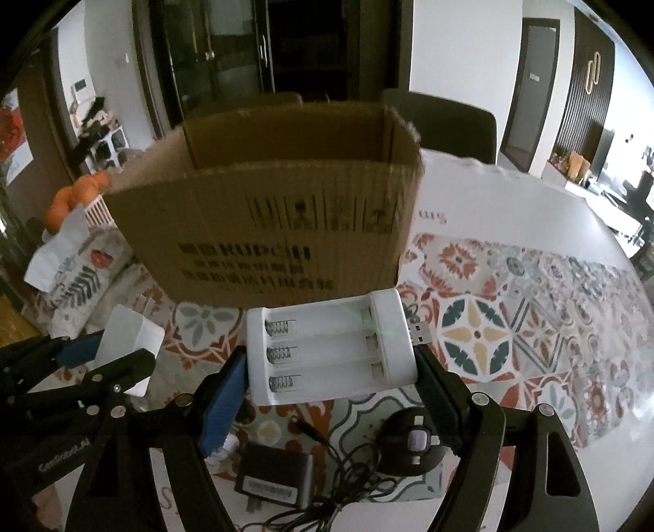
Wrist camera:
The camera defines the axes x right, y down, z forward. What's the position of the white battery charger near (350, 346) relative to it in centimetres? [0.9, 2.8, 10.8]
